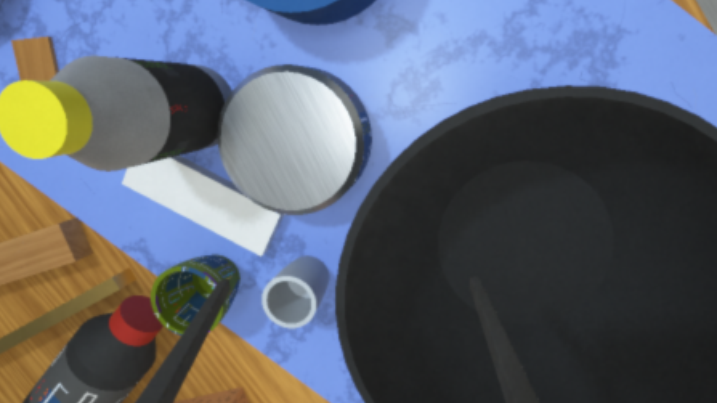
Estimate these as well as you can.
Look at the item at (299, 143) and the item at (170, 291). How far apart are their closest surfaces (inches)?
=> 2.0
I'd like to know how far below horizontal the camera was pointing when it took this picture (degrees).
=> 72
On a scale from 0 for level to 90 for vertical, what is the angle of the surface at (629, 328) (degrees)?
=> 53
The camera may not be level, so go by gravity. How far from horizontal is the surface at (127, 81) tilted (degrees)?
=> 62
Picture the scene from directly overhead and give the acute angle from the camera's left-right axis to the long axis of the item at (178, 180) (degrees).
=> 25
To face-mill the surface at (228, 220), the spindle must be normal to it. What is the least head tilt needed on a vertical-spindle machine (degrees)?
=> 0
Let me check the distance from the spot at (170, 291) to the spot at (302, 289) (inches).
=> 3.2
